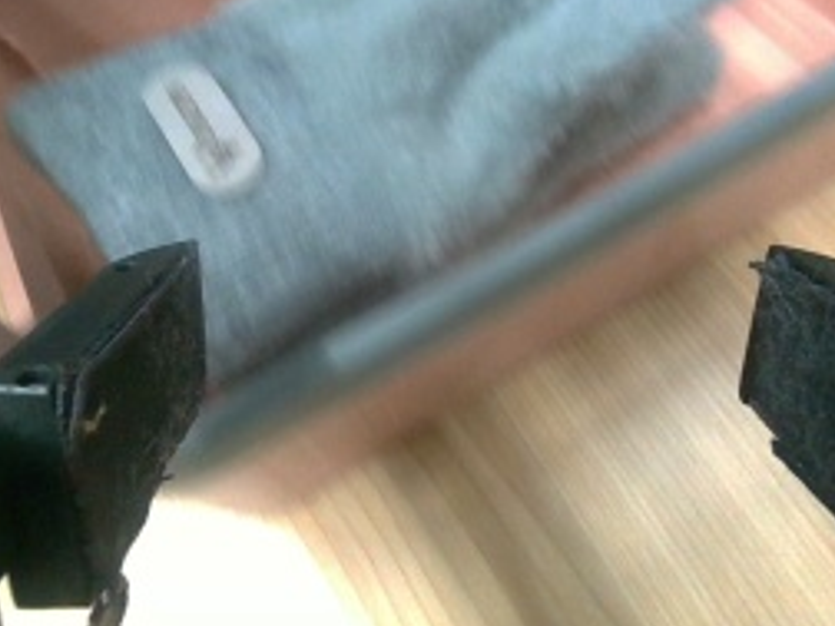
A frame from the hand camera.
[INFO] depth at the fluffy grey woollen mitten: 16cm.
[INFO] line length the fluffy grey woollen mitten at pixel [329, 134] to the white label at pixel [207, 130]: 3cm.
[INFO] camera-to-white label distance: 16cm.
